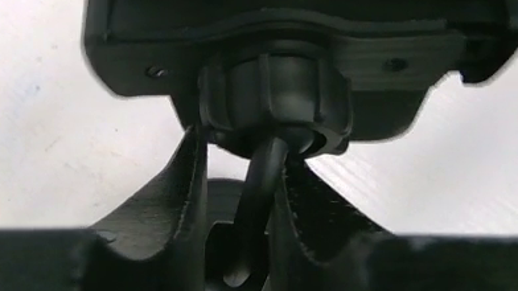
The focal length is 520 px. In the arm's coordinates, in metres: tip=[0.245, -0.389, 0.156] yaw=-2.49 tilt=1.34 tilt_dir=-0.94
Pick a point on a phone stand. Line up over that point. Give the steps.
Phone stand: pixel (278, 90)
Where the gripper would land: (241, 138)
Error right in the picture ≈ 0.004 m
Error up in the picture ≈ -0.008 m (as if seen from straight overhead; perspective puts the point's pixel above the landing spot)
Picture right, in the arm's axes = (cos(yaw), sin(yaw)) = (cos(-2.49), sin(-2.49)) = (-0.795, -0.606)
Picture up, in the arm's axes = (-sin(yaw), cos(yaw)) = (0.606, -0.795)
Move = error right · picture right + error up · picture up = 0.004 · (-0.795, -0.606) + (-0.008) · (0.606, -0.795) = (-0.008, 0.004) m
Goal = tip + move = (0.245, -0.389) + (-0.008, 0.004) = (0.237, -0.385) m
Length of the move = √((-0.008)² + 0.004²) = 0.009 m
Lined up before moving (within 0.02 m)? 0.009 < 0.02, so yes
